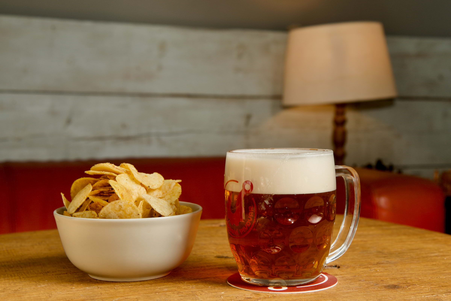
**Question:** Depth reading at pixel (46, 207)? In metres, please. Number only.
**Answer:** 1.36

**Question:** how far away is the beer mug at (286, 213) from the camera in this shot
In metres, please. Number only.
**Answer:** 0.61

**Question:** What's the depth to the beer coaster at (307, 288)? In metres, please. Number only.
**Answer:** 0.61

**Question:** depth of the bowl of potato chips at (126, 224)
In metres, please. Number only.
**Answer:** 0.62

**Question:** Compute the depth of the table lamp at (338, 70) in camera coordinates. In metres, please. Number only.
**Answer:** 1.57

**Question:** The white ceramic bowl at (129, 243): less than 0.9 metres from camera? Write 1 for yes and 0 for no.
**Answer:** 1

